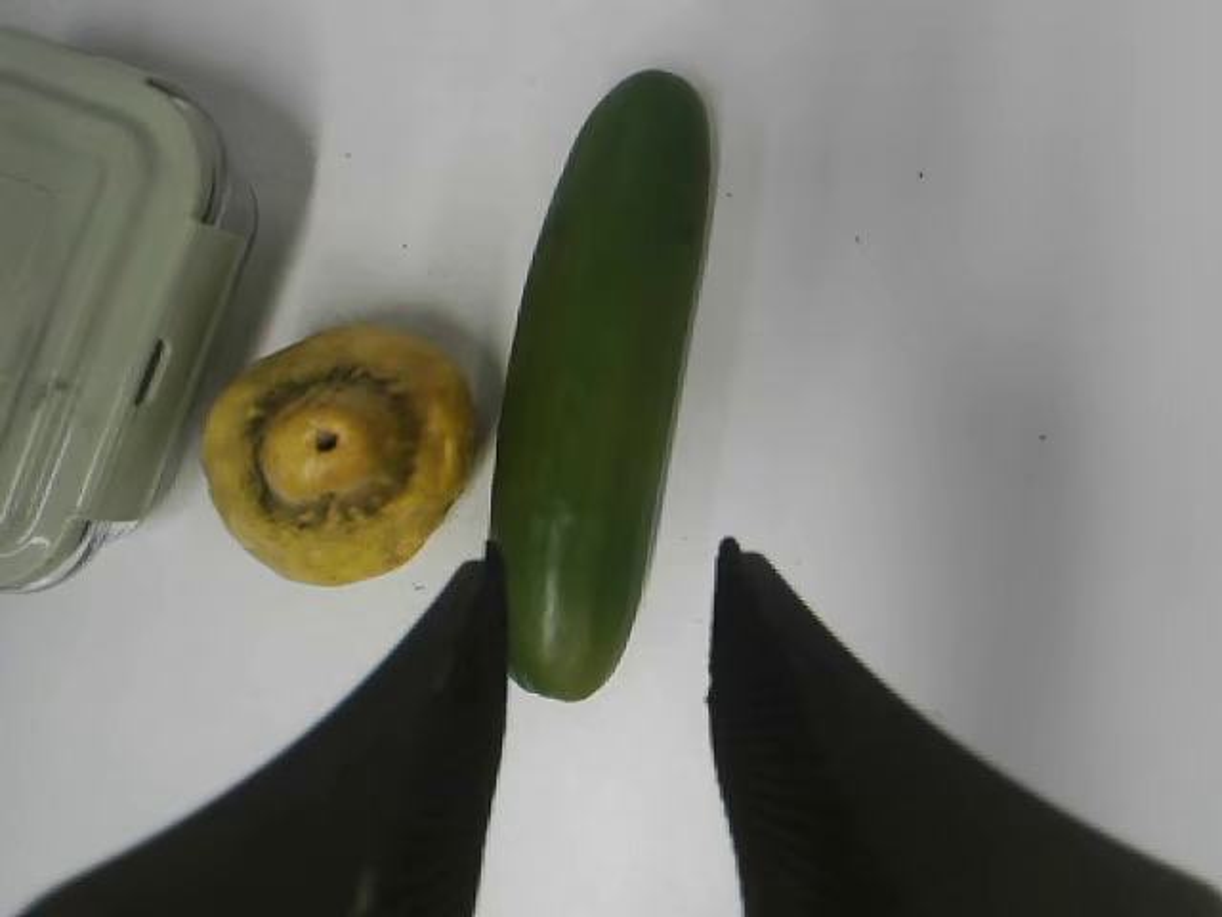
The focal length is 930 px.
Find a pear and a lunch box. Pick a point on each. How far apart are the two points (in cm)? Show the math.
Pear: at (340, 451), depth ≈ 21.2 cm
Lunch box: at (96, 287), depth ≈ 24.7 cm
Offset in the image plane ≈ 8.5 cm
Depth offset = 24.7 − 21.2 = 3.5 cm
Distance = √(offset in the image plane² + depth offset²) = √(8.5² + 3.5²) = 9.2 cm
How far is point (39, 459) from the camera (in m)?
0.247
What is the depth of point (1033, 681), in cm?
27.3
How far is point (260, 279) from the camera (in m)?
0.306
